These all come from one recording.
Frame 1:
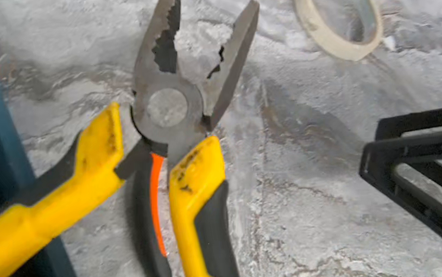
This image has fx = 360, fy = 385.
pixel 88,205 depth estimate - 3.7 in
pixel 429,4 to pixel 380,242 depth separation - 7.0 in
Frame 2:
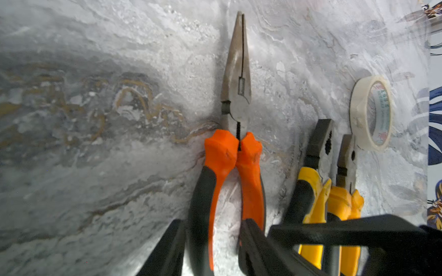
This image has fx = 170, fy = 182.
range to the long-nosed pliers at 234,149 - 4.1 in
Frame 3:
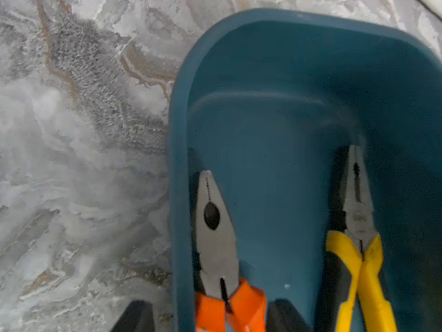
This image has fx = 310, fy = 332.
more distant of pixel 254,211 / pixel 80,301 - pixel 254,211
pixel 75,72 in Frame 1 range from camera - 8.6 in
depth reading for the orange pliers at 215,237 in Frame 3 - 6.2 in
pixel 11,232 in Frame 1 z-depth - 3.7 in
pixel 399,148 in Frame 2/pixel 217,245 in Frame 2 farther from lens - pixel 399,148 in Frame 2
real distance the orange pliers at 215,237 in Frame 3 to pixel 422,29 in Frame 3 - 10.0 in
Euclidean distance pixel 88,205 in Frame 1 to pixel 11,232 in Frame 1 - 0.8 in
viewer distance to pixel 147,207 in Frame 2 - 3.8 in
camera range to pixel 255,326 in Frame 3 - 6.3 in
